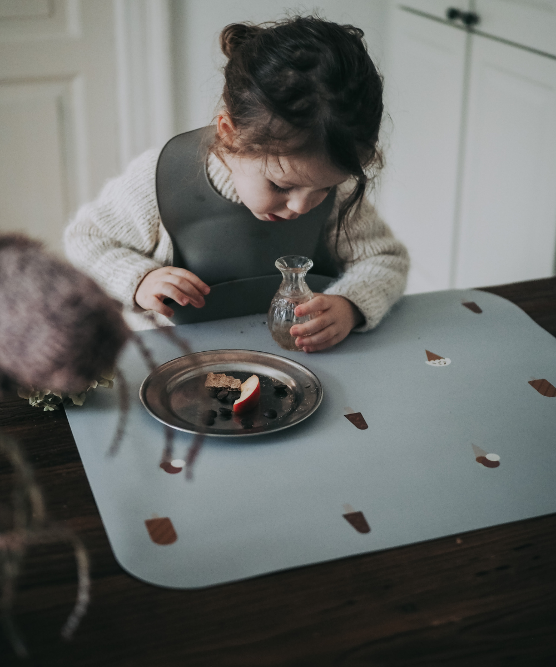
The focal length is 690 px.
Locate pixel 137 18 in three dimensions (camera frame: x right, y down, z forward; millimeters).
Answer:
(-420, -939, 2061)

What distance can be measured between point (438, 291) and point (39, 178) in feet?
5.24

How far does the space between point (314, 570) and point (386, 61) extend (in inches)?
84.6

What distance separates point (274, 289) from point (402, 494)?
0.49 meters

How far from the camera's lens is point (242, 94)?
0.92m

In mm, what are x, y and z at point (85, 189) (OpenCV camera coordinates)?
(-634, -474, 2273)

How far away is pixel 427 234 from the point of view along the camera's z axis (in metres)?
2.25

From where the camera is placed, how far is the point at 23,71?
2064 millimetres

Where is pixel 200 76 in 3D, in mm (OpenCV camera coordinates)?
(-245, -812, 2184)

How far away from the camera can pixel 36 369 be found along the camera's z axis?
375 millimetres

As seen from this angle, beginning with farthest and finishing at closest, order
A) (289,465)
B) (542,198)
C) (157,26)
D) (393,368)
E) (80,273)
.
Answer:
(157,26) > (542,198) > (393,368) > (289,465) > (80,273)

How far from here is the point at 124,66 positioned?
83.8 inches

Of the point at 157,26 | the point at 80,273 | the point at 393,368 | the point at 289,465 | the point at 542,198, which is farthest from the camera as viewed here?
the point at 157,26

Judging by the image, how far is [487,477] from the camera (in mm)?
658

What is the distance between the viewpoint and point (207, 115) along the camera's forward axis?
228 centimetres

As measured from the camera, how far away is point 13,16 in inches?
78.7

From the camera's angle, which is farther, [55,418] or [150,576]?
[55,418]

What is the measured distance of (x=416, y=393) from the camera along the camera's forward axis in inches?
31.2

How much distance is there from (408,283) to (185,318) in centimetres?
157

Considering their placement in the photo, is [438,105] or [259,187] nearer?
[259,187]

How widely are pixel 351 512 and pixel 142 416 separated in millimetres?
253

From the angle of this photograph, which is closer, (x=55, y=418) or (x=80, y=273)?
(x=80, y=273)

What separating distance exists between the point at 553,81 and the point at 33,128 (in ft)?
4.93
